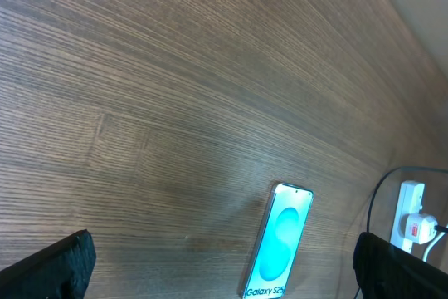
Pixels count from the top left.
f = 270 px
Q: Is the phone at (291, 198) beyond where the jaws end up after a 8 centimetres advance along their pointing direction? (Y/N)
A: Y
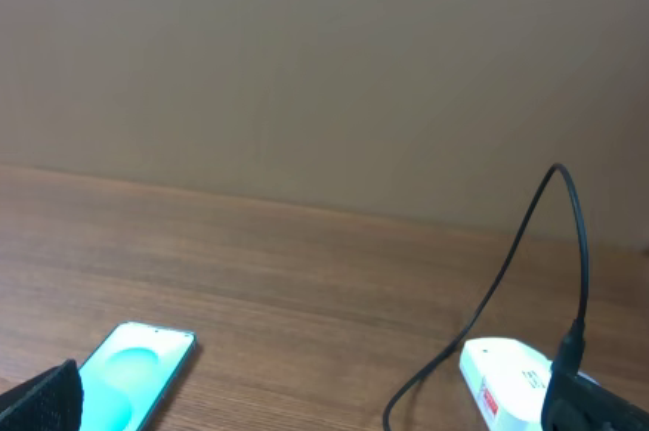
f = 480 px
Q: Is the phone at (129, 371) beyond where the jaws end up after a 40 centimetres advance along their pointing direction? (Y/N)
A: N
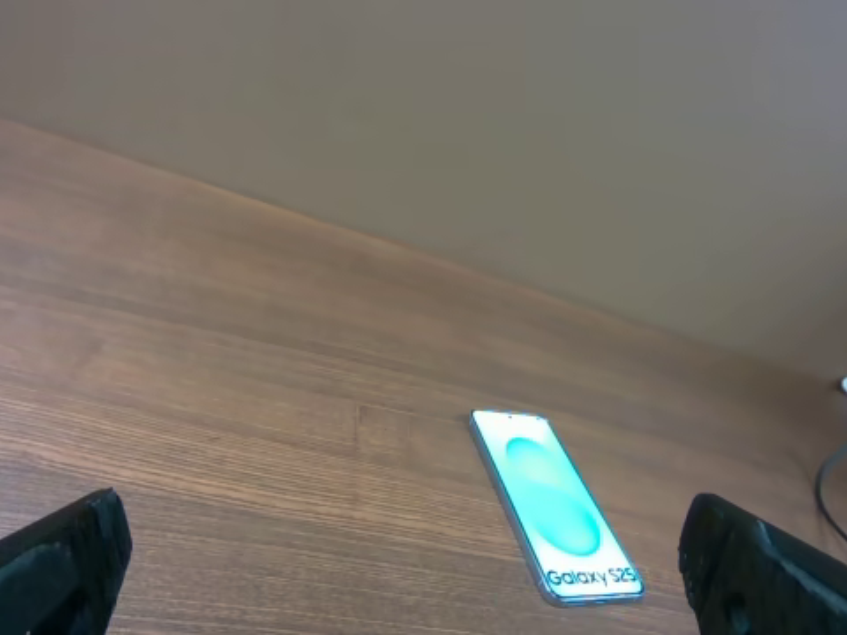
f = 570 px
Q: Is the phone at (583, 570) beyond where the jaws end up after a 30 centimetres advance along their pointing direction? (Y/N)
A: N
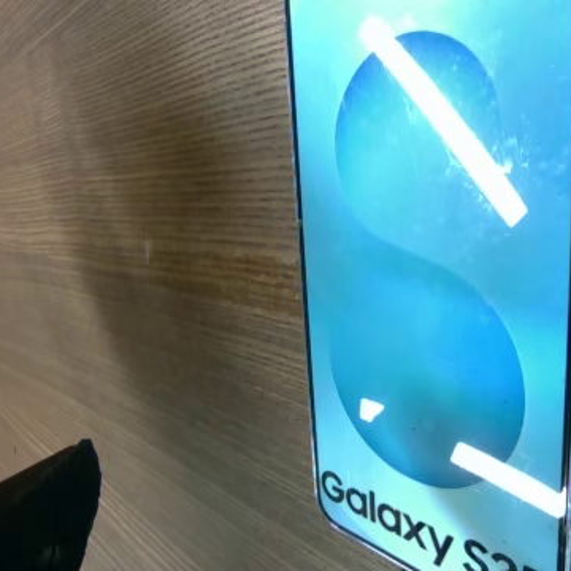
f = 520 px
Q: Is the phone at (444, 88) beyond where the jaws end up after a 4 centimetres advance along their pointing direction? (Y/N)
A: N
